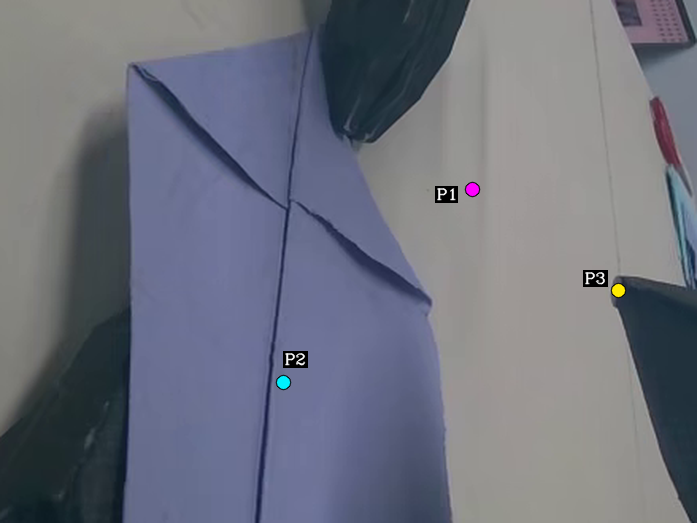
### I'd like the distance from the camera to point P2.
4.0 inches

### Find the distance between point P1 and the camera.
8.7 inches

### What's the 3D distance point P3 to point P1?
5.0 inches

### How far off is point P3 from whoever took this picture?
3.9 inches

